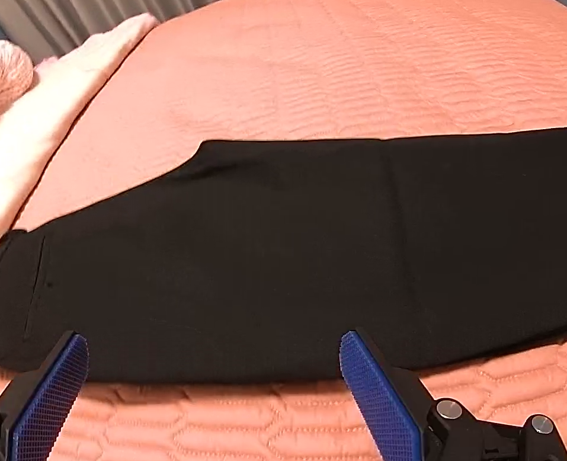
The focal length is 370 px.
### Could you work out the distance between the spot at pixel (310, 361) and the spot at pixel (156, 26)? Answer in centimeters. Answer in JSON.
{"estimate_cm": 113.1}

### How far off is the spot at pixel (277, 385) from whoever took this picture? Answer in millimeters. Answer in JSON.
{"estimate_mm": 219}

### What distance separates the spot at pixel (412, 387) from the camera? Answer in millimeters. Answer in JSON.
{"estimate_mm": 85}

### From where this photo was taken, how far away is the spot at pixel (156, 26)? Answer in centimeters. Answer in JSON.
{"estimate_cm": 98.7}

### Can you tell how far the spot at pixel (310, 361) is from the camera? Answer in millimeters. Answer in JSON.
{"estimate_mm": 218}

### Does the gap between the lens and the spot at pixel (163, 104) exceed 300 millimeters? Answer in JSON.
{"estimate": true}

